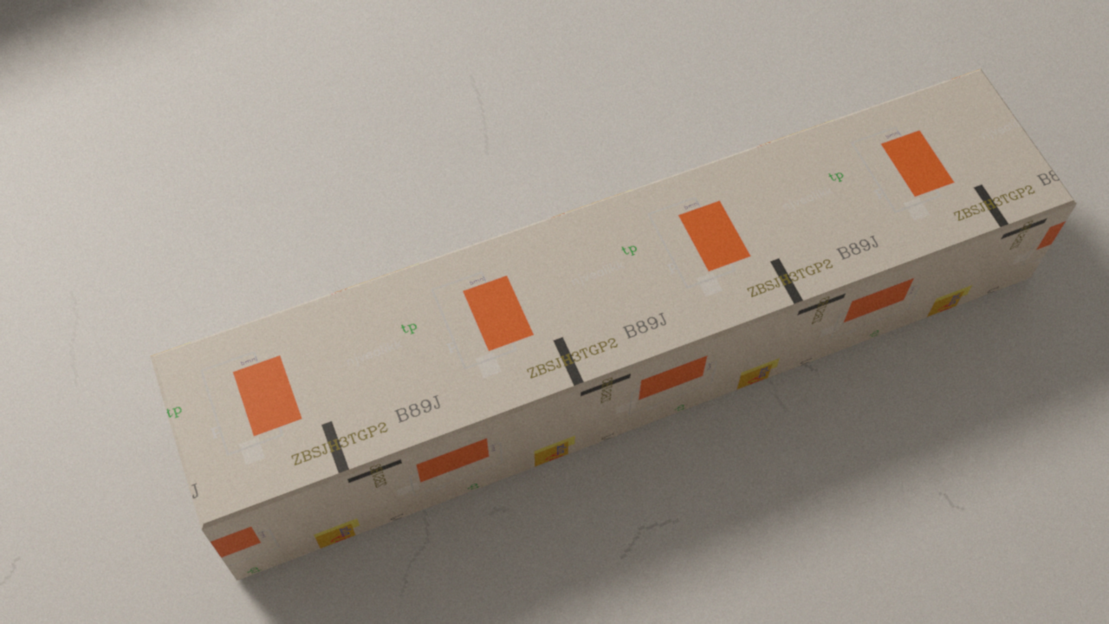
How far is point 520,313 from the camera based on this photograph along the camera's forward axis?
285 millimetres

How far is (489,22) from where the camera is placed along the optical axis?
36.9 centimetres

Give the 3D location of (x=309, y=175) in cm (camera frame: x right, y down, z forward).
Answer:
(-6.3, -3.5, 34.5)

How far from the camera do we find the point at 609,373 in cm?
27.9

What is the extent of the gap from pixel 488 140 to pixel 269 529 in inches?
4.87

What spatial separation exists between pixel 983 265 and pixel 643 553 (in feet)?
0.340

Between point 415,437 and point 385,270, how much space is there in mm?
71

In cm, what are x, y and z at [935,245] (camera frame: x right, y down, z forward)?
(8.4, -1.5, 29.3)

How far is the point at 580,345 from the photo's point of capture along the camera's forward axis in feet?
0.924

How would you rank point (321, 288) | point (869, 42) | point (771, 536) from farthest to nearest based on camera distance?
1. point (869, 42)
2. point (321, 288)
3. point (771, 536)

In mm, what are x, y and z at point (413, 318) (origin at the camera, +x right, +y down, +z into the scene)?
(-30, 1, 285)

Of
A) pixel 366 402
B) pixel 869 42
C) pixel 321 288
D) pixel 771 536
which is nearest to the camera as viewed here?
pixel 366 402

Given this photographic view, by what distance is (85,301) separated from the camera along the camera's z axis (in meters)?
0.327

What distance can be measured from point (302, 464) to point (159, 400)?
6.3cm

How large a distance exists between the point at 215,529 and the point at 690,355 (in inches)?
4.12

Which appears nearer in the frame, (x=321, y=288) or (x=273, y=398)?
(x=273, y=398)

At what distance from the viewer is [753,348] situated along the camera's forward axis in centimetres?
29.7

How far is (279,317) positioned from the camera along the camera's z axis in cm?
28.5

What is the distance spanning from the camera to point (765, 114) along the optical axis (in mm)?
354

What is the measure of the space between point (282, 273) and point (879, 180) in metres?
0.146

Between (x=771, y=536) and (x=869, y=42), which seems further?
(x=869, y=42)

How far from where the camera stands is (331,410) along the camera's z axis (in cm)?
27.4

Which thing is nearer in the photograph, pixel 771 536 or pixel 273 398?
pixel 273 398
